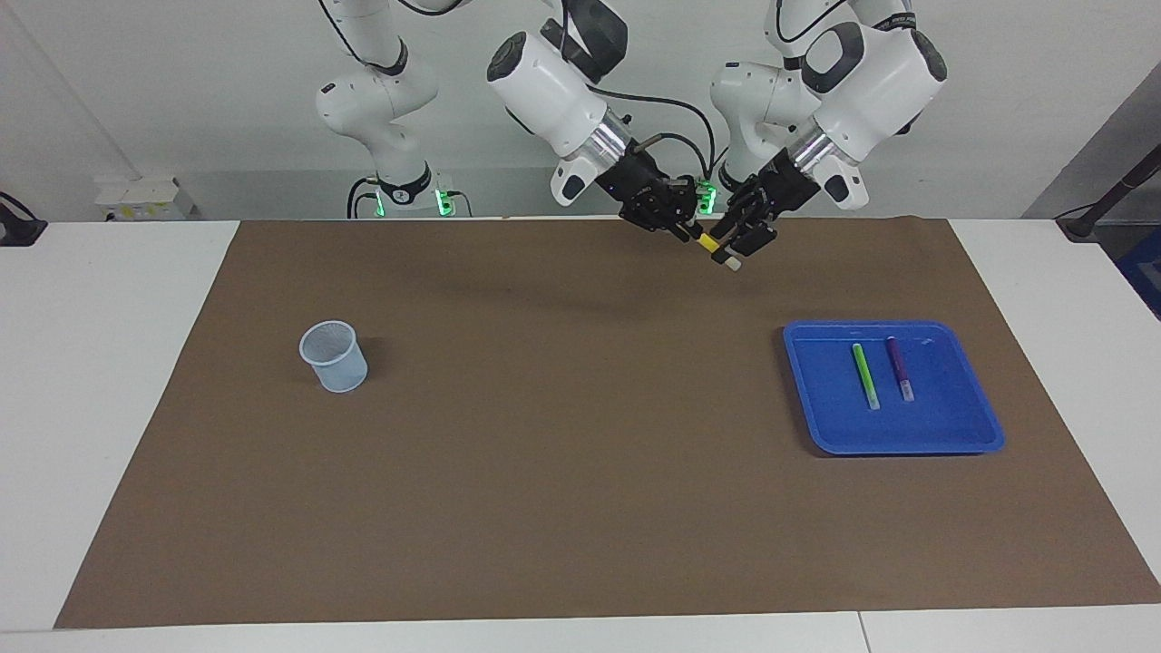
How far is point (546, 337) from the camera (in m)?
1.06
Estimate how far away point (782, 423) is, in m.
0.96
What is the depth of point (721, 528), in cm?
86.1
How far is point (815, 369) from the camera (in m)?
1.02
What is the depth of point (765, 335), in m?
1.07
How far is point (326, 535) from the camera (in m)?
0.84
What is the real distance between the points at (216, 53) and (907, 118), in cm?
172.5
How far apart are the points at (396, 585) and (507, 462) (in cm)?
23.8
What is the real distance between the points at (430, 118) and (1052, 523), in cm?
177.9
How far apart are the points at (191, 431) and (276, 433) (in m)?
0.14
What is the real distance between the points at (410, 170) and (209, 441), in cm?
67.8
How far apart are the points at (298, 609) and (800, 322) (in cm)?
95.2
